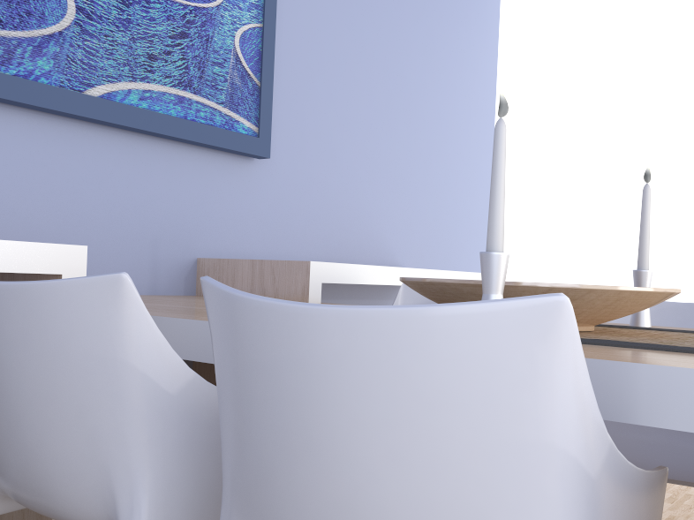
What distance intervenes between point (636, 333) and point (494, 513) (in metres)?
0.83

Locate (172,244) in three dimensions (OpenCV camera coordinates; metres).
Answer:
(-0.54, -0.05, 2.42)

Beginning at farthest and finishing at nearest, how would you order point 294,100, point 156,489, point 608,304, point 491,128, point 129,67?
point 491,128, point 294,100, point 129,67, point 608,304, point 156,489

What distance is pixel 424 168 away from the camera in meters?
3.69

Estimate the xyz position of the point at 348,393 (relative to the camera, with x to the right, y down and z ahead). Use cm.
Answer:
(0, 13, 73)

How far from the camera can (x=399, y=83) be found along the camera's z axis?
3495mm

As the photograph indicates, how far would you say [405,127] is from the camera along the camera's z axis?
355 cm

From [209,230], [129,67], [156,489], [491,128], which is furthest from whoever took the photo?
[491,128]

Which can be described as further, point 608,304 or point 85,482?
point 608,304

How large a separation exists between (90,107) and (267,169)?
814 millimetres

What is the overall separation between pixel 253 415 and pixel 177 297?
144 cm

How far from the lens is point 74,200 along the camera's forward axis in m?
2.12

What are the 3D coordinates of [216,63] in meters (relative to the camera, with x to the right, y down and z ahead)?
(-0.41, -0.62, 2.46)

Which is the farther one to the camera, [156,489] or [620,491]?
[156,489]

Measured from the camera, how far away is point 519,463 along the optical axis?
0.69 metres

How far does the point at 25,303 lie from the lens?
3.40ft

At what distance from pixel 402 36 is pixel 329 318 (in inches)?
117

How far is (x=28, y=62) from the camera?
6.32 ft

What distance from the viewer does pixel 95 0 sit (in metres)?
2.09

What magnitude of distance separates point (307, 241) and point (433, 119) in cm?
113

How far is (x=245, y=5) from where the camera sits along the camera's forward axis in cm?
257

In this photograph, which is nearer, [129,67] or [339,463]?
[339,463]

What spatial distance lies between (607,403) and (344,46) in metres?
2.50
